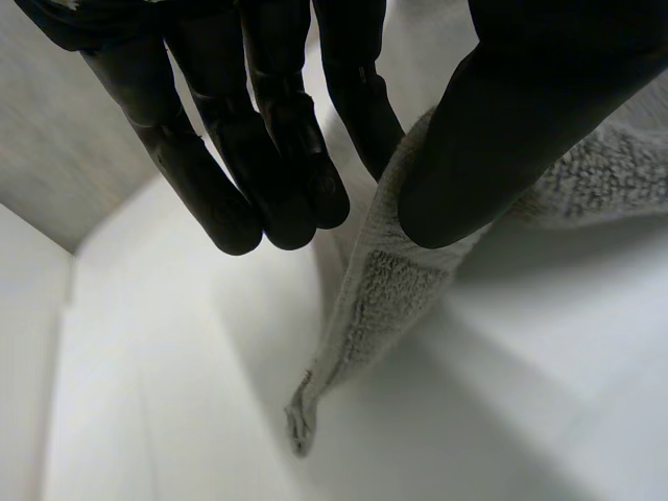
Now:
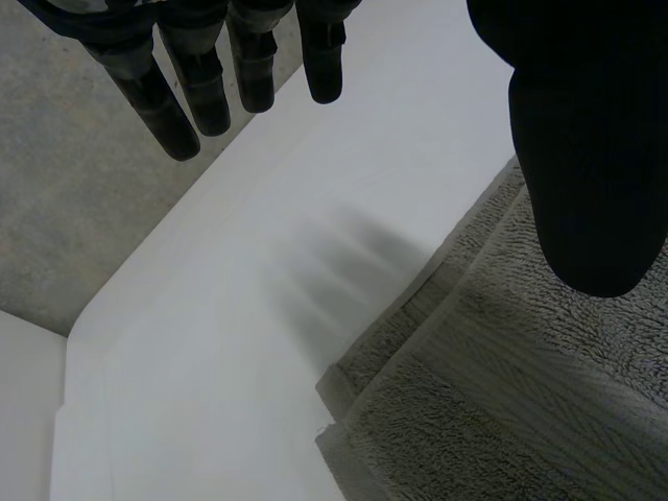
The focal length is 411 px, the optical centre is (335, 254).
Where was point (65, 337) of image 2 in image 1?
[71, 254]
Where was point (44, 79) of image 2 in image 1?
out of view
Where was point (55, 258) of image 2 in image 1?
[77, 169]
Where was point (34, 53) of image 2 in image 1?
out of view
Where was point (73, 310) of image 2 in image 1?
[85, 229]
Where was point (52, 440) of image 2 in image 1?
[59, 333]
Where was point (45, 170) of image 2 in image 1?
[83, 73]
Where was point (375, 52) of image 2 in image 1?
out of view
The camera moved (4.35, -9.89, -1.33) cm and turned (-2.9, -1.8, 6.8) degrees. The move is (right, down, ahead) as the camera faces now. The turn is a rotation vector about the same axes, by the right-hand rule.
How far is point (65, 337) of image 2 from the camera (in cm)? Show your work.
Same point in image 1: (71, 254)
Lens distortion: small
Without the rotation = (71, 254) rotated by (2.9, 1.8, -6.8) degrees = (90, 263)
Shift in y = 263 - 337 = -74 px
Pixels from centre = 263 - 254 = 9 px
Depth = (focal length × move down - pixels from centre × move ahead) / shift = (411 × (-9.89) - 9 × (-1.33)) / (-74) = (-4064.79 - (-11.97)) / (-74) = -4052.82 / (-74) = 54.8 cm
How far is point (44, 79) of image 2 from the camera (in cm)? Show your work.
Same point in image 1: out of view, so can't triangulate
Depth by eye ≈ 45.0 cm
